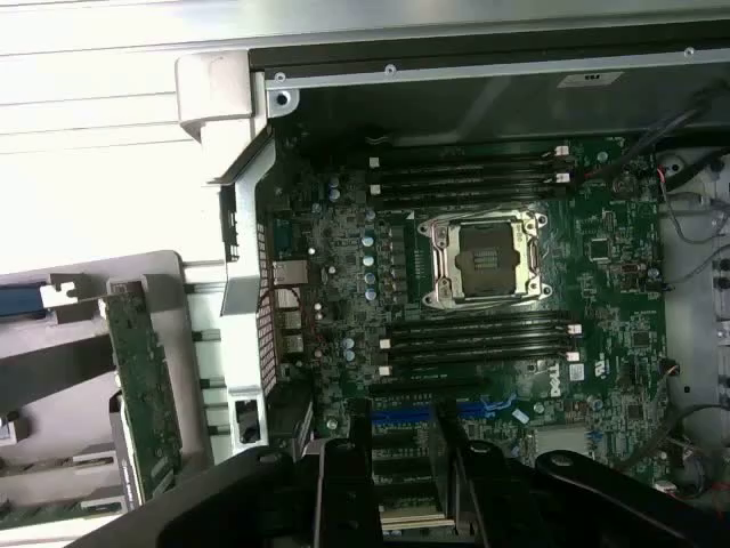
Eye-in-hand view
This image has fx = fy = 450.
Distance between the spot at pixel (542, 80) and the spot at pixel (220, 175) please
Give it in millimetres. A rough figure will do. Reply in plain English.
Estimated: 176 millimeters.

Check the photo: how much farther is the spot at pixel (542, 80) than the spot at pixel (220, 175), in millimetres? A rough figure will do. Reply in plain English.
Looks like 36 millimeters.

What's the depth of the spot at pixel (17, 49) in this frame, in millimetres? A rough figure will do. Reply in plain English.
Its depth is about 363 millimeters.

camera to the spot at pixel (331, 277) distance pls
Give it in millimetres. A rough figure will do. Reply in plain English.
Estimated at 353 millimeters.

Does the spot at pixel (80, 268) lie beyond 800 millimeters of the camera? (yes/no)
no

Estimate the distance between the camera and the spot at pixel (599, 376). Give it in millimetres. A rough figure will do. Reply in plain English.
It's 357 millimeters away.

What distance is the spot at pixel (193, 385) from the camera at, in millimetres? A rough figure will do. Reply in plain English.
368 millimeters from the camera.

